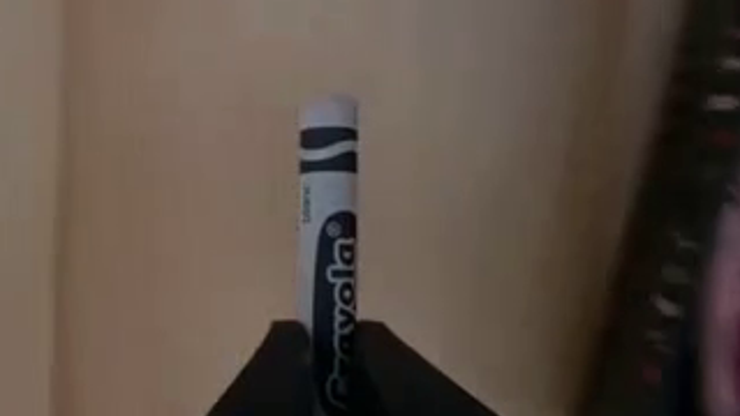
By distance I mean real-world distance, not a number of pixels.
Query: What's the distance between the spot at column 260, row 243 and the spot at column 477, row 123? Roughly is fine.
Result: I'd say 6 cm.
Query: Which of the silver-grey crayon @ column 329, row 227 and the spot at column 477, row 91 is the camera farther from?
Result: It's the spot at column 477, row 91.
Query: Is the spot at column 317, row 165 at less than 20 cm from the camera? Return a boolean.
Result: true
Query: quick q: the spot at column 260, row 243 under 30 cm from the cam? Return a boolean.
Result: true
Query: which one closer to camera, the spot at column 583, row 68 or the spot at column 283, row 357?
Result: The spot at column 283, row 357.
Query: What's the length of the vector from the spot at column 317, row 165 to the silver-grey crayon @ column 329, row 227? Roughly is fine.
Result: Roughly 1 cm.
